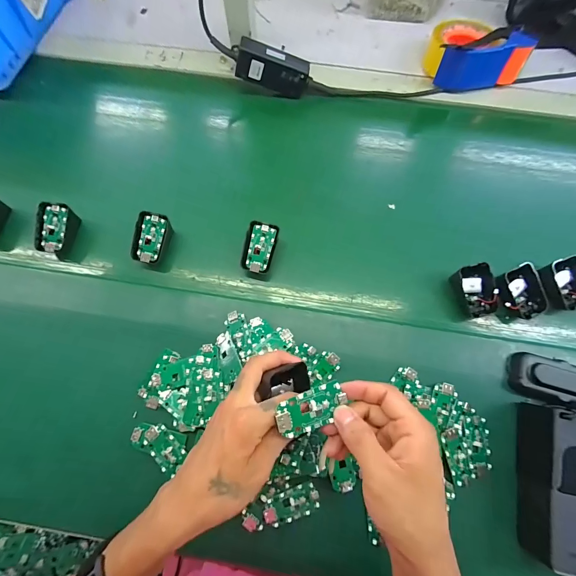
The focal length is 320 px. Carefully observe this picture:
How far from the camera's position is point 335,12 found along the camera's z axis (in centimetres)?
62.9

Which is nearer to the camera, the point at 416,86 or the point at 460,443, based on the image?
the point at 460,443

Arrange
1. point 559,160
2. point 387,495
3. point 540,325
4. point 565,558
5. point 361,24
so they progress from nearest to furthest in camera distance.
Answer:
point 387,495 < point 565,558 < point 540,325 < point 559,160 < point 361,24

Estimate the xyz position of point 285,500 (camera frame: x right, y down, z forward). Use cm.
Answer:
(-0.3, 24.5, 36.6)

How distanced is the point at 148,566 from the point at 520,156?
701 mm

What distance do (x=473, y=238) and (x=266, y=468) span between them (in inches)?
26.80

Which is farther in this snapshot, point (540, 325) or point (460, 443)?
point (540, 325)

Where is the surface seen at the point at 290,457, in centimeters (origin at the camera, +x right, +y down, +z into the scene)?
(0.3, 19.2, 36.0)

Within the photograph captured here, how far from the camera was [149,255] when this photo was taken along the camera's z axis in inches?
17.30

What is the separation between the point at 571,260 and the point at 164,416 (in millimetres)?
564

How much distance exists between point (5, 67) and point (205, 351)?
61.2 cm

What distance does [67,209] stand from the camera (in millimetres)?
446

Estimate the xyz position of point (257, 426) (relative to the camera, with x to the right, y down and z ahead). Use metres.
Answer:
(-0.024, 0.108, 0.247)

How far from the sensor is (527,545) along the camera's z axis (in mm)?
344

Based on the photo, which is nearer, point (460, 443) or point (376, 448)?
point (376, 448)

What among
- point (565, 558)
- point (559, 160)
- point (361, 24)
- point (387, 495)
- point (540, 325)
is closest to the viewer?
point (387, 495)

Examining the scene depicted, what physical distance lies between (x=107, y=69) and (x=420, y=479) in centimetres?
82.9

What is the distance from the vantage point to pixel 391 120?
610 millimetres

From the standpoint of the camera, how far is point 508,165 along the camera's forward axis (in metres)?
0.52

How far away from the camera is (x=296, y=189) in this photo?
0.74 m

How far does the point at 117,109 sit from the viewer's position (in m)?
0.57

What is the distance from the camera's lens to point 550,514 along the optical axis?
1.068 feet

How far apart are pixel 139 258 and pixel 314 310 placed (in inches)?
10.01
